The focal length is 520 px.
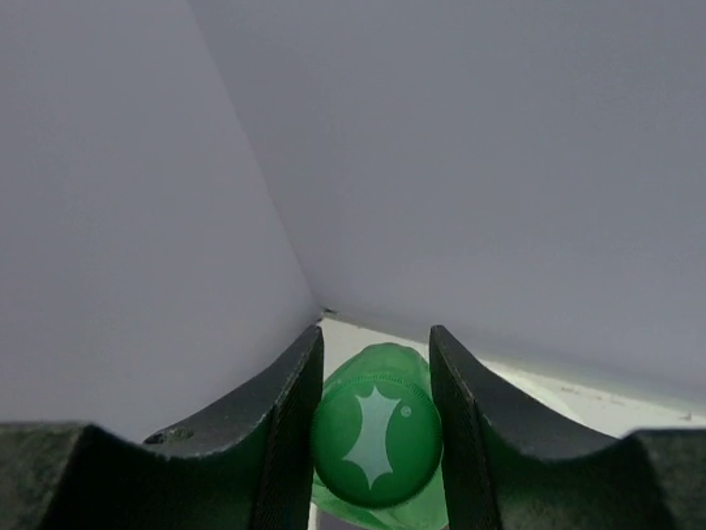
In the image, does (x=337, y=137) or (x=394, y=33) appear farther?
(x=337, y=137)

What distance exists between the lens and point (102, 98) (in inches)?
27.60

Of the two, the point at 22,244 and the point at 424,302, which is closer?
the point at 22,244

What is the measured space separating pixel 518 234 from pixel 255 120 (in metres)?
0.47

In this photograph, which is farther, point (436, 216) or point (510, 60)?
point (436, 216)

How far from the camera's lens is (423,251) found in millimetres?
820

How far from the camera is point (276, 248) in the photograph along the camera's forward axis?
1.00 metres

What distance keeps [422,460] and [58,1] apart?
2.454 feet

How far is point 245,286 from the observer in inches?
37.35

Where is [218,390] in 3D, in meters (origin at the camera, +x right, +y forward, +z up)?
(-0.240, 0.933, -0.226)

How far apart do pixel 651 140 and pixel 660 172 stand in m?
0.04

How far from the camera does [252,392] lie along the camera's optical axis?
0.313 ft

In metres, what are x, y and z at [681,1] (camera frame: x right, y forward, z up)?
(0.293, 0.437, 0.235)

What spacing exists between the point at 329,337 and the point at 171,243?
0.36 m

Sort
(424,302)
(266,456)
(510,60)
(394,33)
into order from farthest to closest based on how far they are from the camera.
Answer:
(424,302), (394,33), (510,60), (266,456)

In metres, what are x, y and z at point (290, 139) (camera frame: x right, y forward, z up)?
(-0.101, 0.839, 0.204)

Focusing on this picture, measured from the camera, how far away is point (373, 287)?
956mm

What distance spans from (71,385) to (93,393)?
36 millimetres

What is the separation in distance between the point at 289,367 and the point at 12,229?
667mm

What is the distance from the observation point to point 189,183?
82.7 centimetres

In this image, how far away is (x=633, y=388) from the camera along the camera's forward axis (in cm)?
73.0

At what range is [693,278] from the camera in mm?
586

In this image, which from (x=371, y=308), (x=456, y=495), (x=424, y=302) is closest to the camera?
(x=456, y=495)
